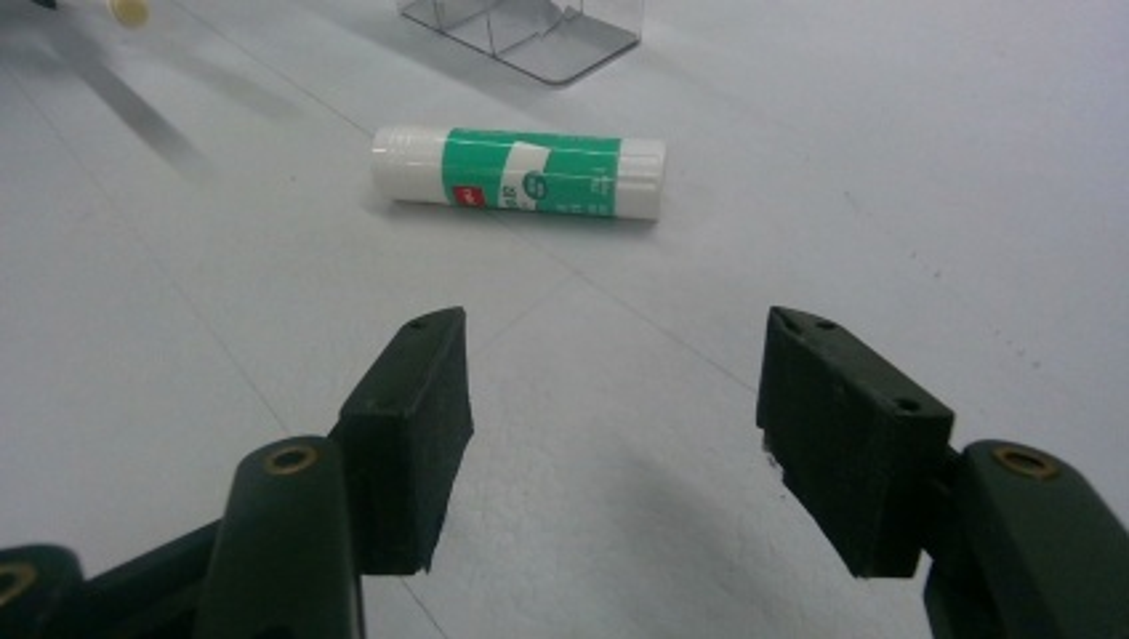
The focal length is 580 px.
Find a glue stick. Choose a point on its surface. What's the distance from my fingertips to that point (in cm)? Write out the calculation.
Where the fingertips would meet: pixel (609, 362), depth ≈ 11.2 cm
Glue stick: pixel (459, 166), depth ≈ 18.6 cm
Ahead = object depth - fingertip depth = 18.6 - 11.2 = 7.4 cm
Right of the fingertips ≈ -4.2 cm
Down from the fingertips ≈ -5.8 cm
Straight-line distance = √(ahead² + right² + down²) = √(7.4² + (-4.2)² + (-5.8)²) = 10.3 cm
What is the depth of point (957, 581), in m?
0.065
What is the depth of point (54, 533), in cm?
14.1
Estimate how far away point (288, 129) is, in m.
0.244
